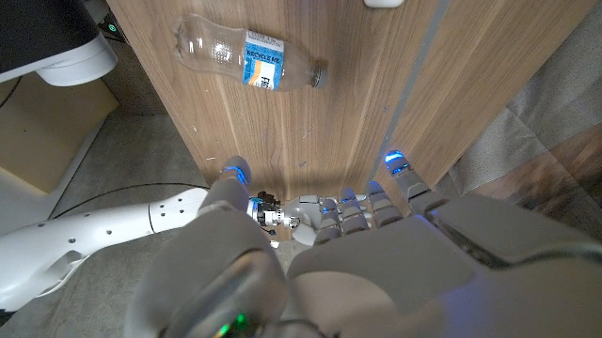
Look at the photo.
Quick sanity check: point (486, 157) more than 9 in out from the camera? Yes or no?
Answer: Yes
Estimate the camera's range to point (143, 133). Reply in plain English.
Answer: The depth of point (143, 133) is 1259 mm.
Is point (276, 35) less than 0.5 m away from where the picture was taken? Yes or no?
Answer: Yes
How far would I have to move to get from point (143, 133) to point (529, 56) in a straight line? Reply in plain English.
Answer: Straight-line distance, point (143, 133) to point (529, 56): 1636 mm.
